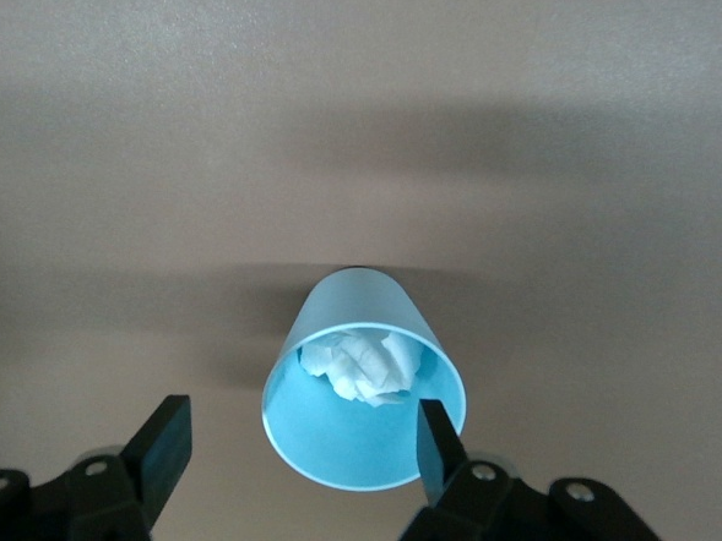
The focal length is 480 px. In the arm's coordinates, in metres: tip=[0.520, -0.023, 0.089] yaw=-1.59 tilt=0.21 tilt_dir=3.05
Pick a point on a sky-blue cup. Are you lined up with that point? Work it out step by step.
Sky-blue cup: at (356, 446)
Spot straight below the gripper: (313, 349)
Offset right in the picture ≈ 0.019 m
Offset up in the picture ≈ -0.036 m
Picture right, in the arm's axes = (cos(yaw), sin(yaw)) = (cos(-1.59), sin(-1.59)) = (-0.019, -1.000)
Picture up, in the arm's axes = (-sin(yaw), cos(yaw)) = (1.000, -0.019)
Move = offset right × picture right + offset up × picture up = 0.019 × (-0.019, -1.000) + (-0.036) × (1.000, -0.019) = (-0.036, -0.018) m
New position = tip + move = (0.520, -0.023) + (-0.036, -0.018) = (0.484, -0.041) m
Length of the move = √((-0.036)² + (-0.018)²) = 0.040 m
Lined up (within 0.02 m)? 0.040 ≥ 0.02, so no
